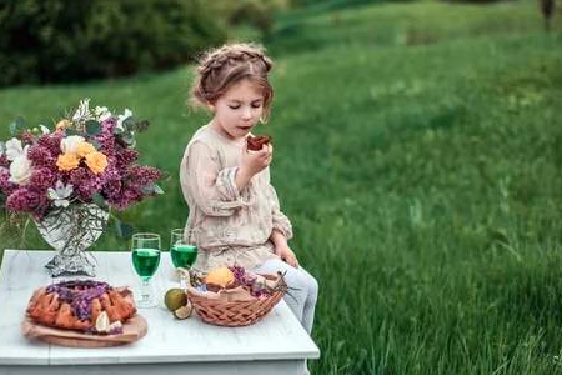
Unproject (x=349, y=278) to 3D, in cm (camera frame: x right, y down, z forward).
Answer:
(41, 55, 491)

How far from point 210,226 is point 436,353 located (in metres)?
1.28

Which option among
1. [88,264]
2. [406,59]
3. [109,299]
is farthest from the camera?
[406,59]

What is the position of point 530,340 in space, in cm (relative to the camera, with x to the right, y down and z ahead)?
(119, 73, 386)

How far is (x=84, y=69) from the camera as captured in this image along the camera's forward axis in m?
20.8

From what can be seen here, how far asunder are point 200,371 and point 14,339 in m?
0.57

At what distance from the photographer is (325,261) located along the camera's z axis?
514 cm

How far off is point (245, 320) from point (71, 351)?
0.57 metres

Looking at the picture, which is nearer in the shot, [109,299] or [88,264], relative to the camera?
[109,299]

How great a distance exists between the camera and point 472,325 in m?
4.20

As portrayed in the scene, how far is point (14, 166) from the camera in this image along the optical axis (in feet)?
9.50

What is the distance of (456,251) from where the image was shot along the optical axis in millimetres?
5455

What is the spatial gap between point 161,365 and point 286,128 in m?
8.06

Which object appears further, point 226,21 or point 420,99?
point 226,21

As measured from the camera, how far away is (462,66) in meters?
11.2

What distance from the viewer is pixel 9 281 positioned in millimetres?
3041

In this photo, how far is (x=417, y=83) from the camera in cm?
1074

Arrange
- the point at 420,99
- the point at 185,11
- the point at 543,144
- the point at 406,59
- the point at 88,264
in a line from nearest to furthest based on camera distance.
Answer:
the point at 88,264
the point at 543,144
the point at 420,99
the point at 406,59
the point at 185,11

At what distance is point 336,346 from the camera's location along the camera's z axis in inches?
155

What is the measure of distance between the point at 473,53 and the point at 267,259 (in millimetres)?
9823

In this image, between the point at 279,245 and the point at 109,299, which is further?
the point at 279,245

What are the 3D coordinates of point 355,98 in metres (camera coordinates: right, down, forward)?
(1.00, -1.20, 10.90)

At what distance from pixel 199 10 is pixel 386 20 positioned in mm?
5814
